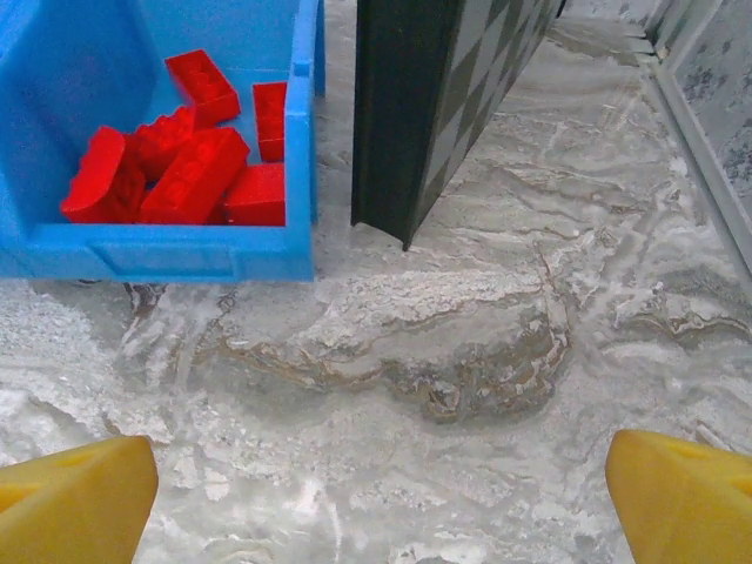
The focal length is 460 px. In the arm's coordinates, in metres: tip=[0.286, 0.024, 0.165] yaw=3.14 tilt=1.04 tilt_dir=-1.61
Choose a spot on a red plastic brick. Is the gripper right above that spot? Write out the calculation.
Red plastic brick: at (194, 71)
Spot straight below the gripper: (365, 534)
Error right in the picture ≈ -0.135 m
Error up in the picture ≈ 0.315 m
Picture right, in the arm's axes = (cos(yaw), sin(yaw)) = (cos(3.14), sin(3.14)) = (-1.000, 0.002)
Picture up, in the arm's axes = (-sin(yaw), cos(yaw)) = (-0.002, -1.000)
Move = error right × picture right + error up × picture up = -0.135 × (-1.000, 0.002) + 0.315 × (-0.002, -1.000) = (0.134, -0.315) m
New position = tip + move = (0.286, 0.024) + (0.134, -0.315) = (0.420, -0.291) m
Distance to move = √(0.134² + (-0.315)²) = 0.342 m
Lined up (within 0.02 m)? 0.342 ≥ 0.02, so no
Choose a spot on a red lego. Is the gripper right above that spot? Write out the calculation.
Red lego: at (183, 199)
Spot straight below the gripper: (365, 534)
Error right in the picture ≈ -0.101 m
Error up in the picture ≈ 0.158 m
Picture right, in the arm's axes = (cos(yaw), sin(yaw)) = (cos(3.14), sin(3.14)) = (-1.000, 0.002)
Picture up, in the arm's axes = (-sin(yaw), cos(yaw)) = (-0.002, -1.000)
Move = error right × picture right + error up × picture up = -0.101 × (-1.000, 0.002) + 0.158 × (-0.002, -1.000) = (0.101, -0.158) m
New position = tip + move = (0.286, 0.024) + (0.101, -0.158) = (0.387, -0.134) m
Distance to move = √(0.101² + (-0.158)²) = 0.188 m
Lined up (within 0.02 m)? 0.188 ≥ 0.02, so no
